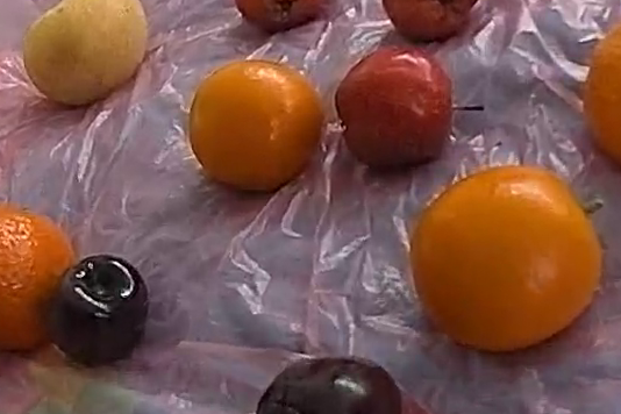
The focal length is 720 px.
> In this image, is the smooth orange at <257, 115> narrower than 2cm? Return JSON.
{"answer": false}
